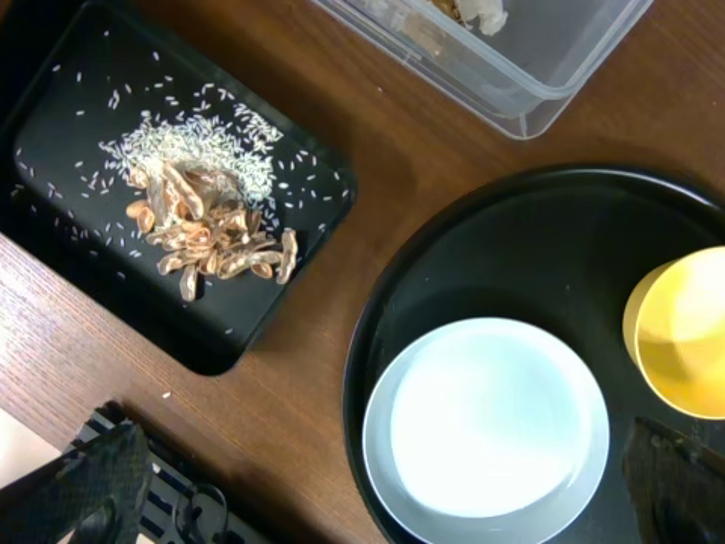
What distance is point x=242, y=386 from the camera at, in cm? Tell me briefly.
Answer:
The distance between the lens and point x=242, y=386 is 40.0cm.
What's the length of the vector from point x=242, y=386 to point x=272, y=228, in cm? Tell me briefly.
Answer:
From point x=242, y=386 to point x=272, y=228 it is 12.9cm.
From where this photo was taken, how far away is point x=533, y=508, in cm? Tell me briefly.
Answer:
The z-distance from the camera to point x=533, y=508 is 38.2cm.
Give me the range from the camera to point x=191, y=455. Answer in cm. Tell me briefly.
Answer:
In this image, the depth of point x=191, y=455 is roughly 40.7cm.
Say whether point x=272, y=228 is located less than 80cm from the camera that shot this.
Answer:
yes
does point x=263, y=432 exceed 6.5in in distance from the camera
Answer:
yes
